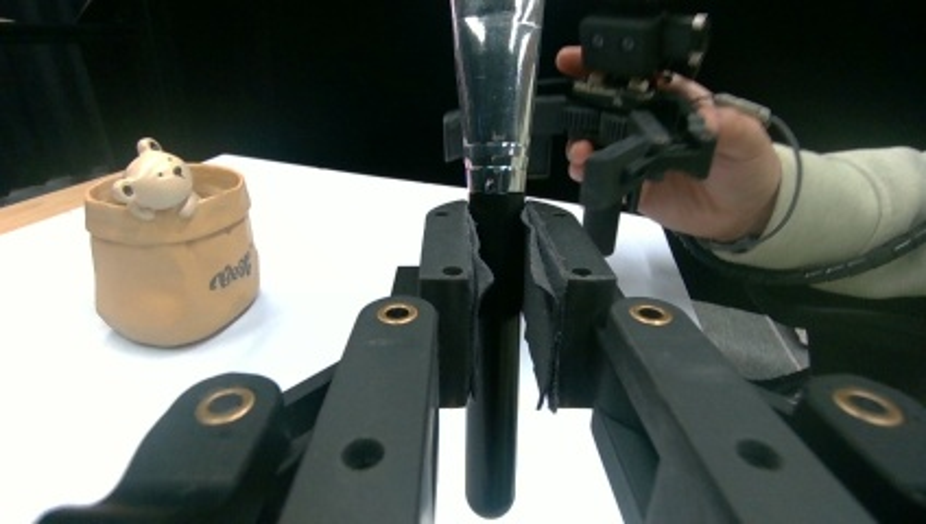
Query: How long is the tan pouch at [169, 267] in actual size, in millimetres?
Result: 104 mm.
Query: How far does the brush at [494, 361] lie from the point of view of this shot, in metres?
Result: 0.099 m.
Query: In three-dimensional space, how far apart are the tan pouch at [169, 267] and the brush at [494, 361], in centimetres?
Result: 20.5 cm.
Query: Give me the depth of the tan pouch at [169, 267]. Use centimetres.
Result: 23.5 cm.
